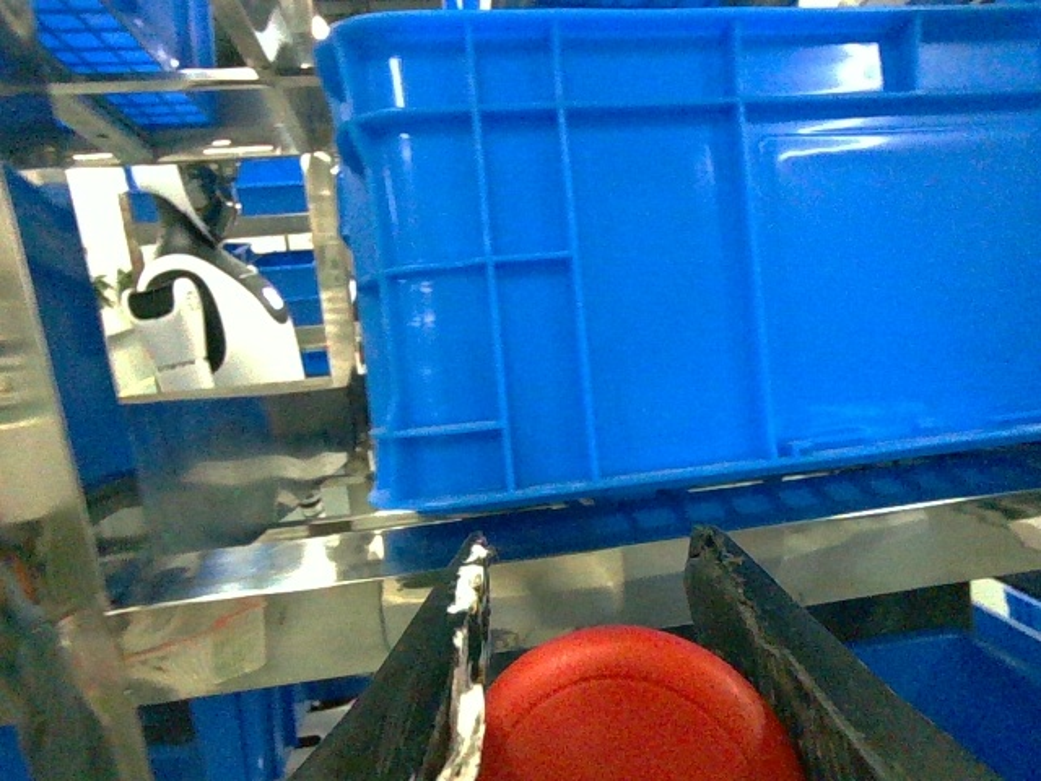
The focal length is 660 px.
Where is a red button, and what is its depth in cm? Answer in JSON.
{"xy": [627, 708], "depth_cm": 7.0}
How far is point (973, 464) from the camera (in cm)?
28.9
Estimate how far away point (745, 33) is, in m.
0.22
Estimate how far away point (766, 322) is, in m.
0.23
